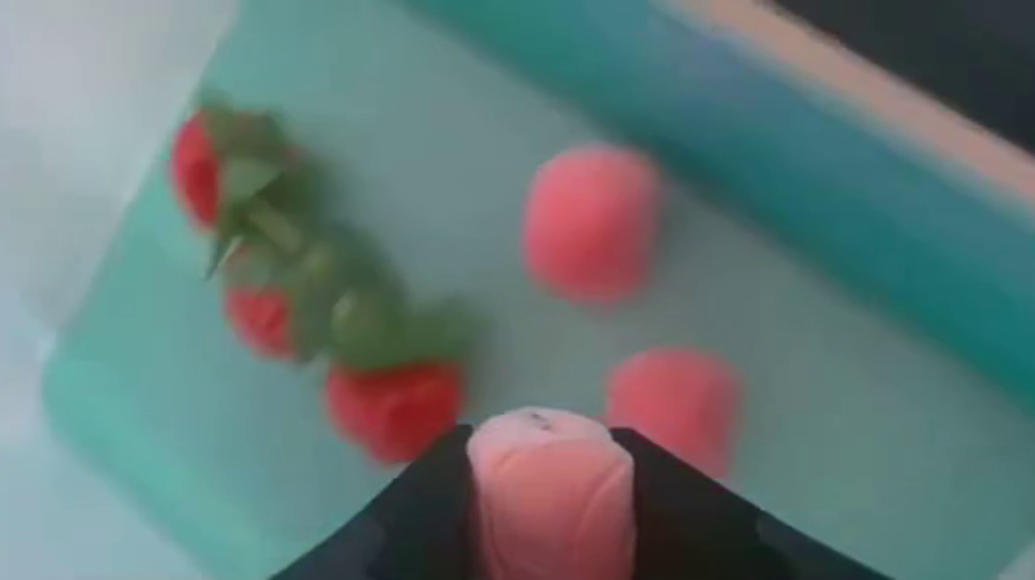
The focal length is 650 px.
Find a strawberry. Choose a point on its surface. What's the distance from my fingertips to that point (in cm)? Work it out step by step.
Where the fingertips would meet: at (554, 470), depth ≈ 10.9 cm
Strawberry: at (393, 405), depth ≈ 14.4 cm
Ahead = object depth - fingertip depth = 14.4 - 10.9 = 3.5 cm
Right of the fingertips ≈ -3.2 cm
Down from the fingertips ≈ -0.8 cm
Distance = sqrt(ahead^2 + right^2 + down^2) = sqrt(3.5^2 + (-3.2)^2 + (-0.8)^2) = 4.8 cm
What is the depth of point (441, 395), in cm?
14.8
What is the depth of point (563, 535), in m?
0.085
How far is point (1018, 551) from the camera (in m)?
0.133
